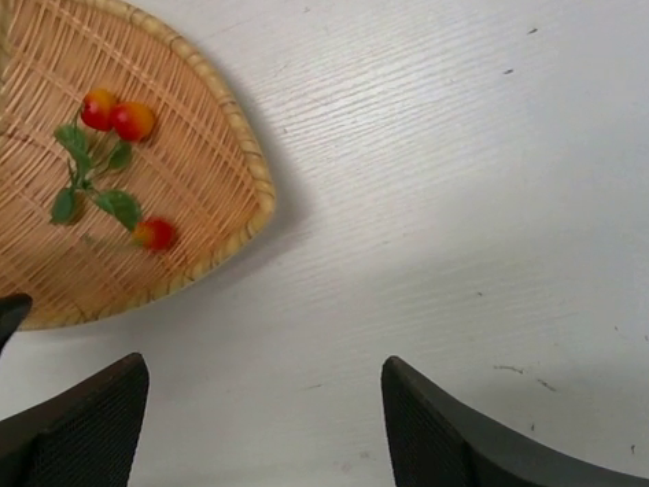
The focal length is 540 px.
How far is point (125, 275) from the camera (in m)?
0.350
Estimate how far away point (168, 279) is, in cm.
32.7
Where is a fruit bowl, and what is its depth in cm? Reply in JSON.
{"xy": [63, 39], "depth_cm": 33.9}
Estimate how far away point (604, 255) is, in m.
0.279
